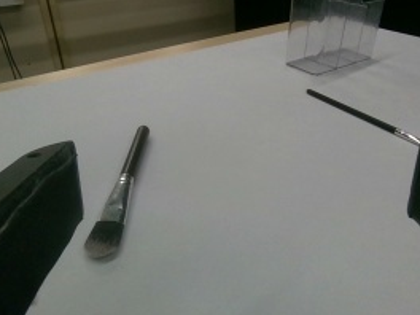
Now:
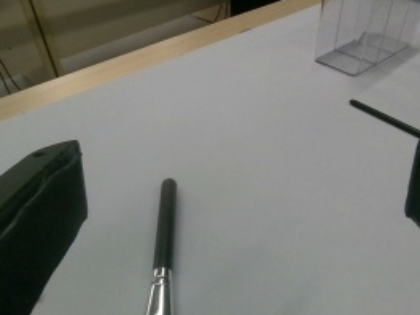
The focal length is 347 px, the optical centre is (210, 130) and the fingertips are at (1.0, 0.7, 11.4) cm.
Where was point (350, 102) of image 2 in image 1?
[307, 91]
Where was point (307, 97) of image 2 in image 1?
[273, 88]
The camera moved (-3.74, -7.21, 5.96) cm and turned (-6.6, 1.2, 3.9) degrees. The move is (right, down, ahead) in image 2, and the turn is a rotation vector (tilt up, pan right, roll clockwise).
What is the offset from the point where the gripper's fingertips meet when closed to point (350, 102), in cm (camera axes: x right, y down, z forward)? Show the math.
In image 1: (307, 91)
Lens distortion: small
Corrected for the turn = (307, 91) rotated by (6.6, -1.2, -3.9) degrees = (297, 44)
Shift in y = 44 − 102 = -58 px
Pixels from centre = 44 − 130 = -86 px
Depth = (focal length × move down − pixels from centre × move ahead) ÷ shift = (347 × (-7.21) − (-86) × 5.96) ÷ (-58) = (-2501.87 − (-512.56)) ÷ (-58) = -1989.31 ÷ (-58) = 34.3 cm
Right of the camera = (x − centre x) × depth ÷ focal length = (350 − 210) × 34.3 ÷ 347 = 13.8 cm
Down from the camera = (y − centre y) × depth ÷ focal length = (102 − 130) × 34.3 ÷ 347 = -2.8 cm
Offset = (right, down, depth) − fingertips = (13.8, -2.8, 34.3) − (1.0, 0.7, 11.4) = (12.8, -3.5, 22.9) cm
Would the fingertips close on that exact spot? no
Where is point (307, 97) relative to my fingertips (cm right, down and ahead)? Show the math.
In image 1: (273, 88)
Lens distortion: small
Corrected for the turn = (273, 88) rotated by (6.6, -1.2, -3.9) degrees = (262, 43)
Shift in y = 43 − 97 = -54 px
Pixels from centre = 43 − 130 = -87 px
Depth = (focal length × move down − pixels from centre × move ahead) ÷ shift = (347 × (-7.21) − (-87) × 5.96) ÷ (-54) = (-2501.87 − (-518.52)) ÷ (-54) = -1983.35 ÷ (-54) = 36.7 cm
Right of the camera = (x − centre x) × depth ÷ focal length = (307 − 210) × 36.7 ÷ 347 = 10.3 cm
Down from the camera = (y − centre y) × depth ÷ focal length = (97 − 130) × 36.7 ÷ 347 = -3.5 cm
Offset = (right, down, depth) − fingertips = (10.3, -3.5, 36.7) − (1.0, 0.7, 11.4) = (9.3, -4.2, 25.3) cm
Would the fingertips close on that exact spot? no
